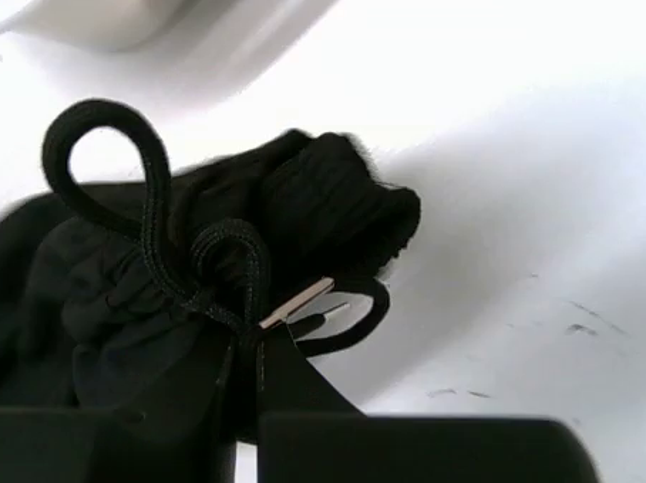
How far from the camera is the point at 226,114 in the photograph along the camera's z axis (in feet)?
1.156

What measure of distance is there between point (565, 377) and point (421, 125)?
6.54 inches

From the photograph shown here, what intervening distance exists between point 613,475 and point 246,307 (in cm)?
29.2

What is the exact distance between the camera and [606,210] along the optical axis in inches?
12.38

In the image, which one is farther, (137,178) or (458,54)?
(137,178)

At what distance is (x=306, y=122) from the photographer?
34.2cm

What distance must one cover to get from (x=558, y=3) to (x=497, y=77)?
4.7 cm

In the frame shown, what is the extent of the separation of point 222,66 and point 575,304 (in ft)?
0.829

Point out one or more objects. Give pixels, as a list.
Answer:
- black drawstring (141,208)

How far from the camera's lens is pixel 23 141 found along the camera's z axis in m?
0.384

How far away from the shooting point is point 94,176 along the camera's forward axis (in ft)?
1.233

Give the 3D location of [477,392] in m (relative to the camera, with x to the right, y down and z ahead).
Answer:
(0.092, 0.091, 0.338)

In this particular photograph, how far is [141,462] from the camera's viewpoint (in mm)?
42

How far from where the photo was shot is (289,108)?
0.344 m

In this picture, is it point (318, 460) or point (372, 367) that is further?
point (372, 367)

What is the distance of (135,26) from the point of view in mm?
329

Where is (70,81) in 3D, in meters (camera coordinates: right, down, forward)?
(-0.174, -0.111, 0.372)

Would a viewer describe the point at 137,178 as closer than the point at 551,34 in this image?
No
